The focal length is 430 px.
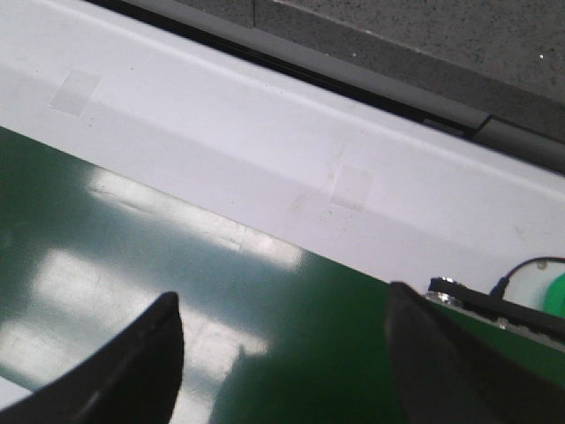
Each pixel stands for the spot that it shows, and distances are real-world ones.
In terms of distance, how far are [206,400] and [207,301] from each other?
0.188ft

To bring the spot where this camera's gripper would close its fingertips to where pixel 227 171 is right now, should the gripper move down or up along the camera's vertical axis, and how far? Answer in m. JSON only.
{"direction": "up", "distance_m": 0.058}

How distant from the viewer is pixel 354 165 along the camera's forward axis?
0.392m

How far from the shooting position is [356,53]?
1.145 feet

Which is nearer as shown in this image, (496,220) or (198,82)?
(496,220)

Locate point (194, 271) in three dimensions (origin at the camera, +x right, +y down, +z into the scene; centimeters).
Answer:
(-5.6, 4.6, 28.5)

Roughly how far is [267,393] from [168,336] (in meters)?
0.188

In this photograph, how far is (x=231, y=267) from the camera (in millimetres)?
287

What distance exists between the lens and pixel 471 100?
0.345 meters

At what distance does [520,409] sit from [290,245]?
9.21 inches

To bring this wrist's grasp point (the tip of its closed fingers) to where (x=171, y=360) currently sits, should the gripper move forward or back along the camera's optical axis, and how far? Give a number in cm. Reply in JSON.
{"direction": "back", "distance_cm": 1.8}

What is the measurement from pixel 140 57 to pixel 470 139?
0.323m

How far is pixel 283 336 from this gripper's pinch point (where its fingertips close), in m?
0.166

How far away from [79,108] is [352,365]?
12.64 inches

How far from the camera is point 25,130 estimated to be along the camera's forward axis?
0.388m

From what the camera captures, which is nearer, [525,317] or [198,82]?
[525,317]

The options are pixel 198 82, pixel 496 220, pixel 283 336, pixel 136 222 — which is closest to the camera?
pixel 283 336

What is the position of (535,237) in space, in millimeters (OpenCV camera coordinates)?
(219, 30, 375)

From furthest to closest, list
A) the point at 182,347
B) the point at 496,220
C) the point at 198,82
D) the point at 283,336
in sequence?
the point at 198,82
the point at 496,220
the point at 283,336
the point at 182,347

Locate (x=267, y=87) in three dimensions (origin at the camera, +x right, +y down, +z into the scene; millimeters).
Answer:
(-12, -110, 417)

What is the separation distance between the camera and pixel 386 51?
33.6 centimetres

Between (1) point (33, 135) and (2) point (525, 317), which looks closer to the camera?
(2) point (525, 317)

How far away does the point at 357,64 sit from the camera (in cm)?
36.0

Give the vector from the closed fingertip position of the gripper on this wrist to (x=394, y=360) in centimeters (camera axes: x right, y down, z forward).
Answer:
(2.5, 0.7, -1.0)

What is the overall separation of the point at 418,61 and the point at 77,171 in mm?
261

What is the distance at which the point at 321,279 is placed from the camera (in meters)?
0.287

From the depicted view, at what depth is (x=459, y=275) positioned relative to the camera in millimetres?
360
